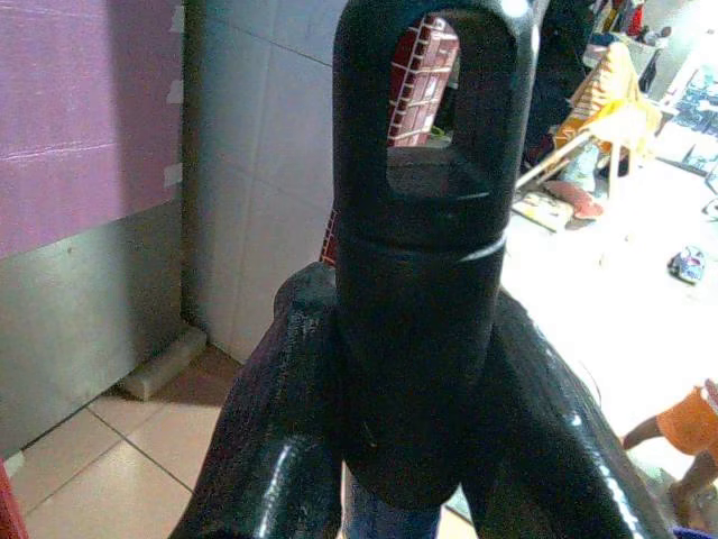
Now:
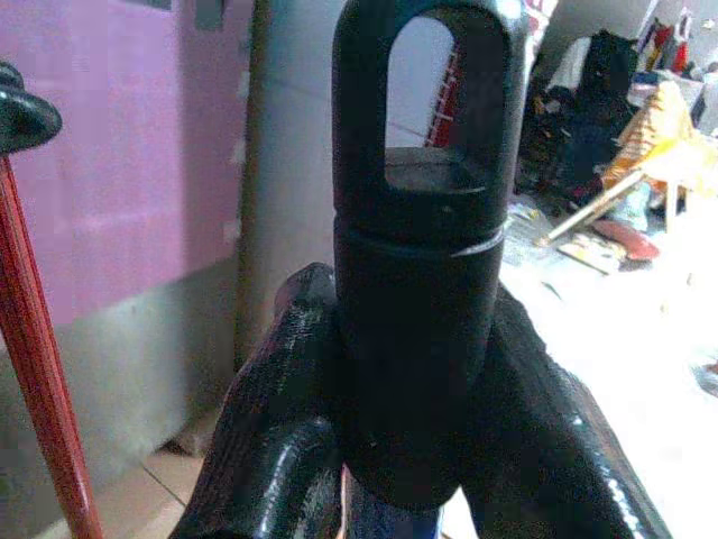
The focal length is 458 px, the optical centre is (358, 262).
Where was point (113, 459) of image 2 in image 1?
[56, 401]
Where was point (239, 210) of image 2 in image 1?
[180, 152]
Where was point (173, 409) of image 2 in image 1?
[117, 353]
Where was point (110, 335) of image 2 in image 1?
[44, 275]
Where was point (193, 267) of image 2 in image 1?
[132, 209]
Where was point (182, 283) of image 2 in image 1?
[120, 225]
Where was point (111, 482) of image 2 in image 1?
[55, 422]
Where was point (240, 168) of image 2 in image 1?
[179, 109]
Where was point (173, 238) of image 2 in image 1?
[107, 178]
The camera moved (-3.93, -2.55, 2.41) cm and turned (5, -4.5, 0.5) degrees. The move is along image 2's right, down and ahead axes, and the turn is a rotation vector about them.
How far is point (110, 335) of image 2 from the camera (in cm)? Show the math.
In image 1: (44, 275)
Lens distortion: small
Without the rotation = (44, 275) rotated by (-5, 4.5, -0.5) degrees = (93, 316)
Parallax in y = 316 - 335 = -19 px
Pixels from centre = 316 - 262 = 54 px
Depth = (focal length × move down - pixels from centre × move ahead) / parallax = (458 × (-2.55) - 54 × 2.41) / (-19) = (-1167.9 - 130.14) / (-19) = -1298.04 / (-19) = 68.3 cm
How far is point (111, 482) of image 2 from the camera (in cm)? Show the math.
In image 1: (55, 422)
Lens distortion: small
Without the rotation = (55, 422) rotated by (-5, 4.5, -0.5) degrees = (97, 462)
Parallax in y = 462 - 482 = -20 px
Pixels from centre = 462 - 262 = 200 px
Depth = (focal length × move down - pixels from centre × move ahead) / parallax = (458 × (-2.55) - 200 × 2.41) / (-20) = (-1167.9 - 482) / (-20) = -1649.9 / (-20) = 82.5 cm
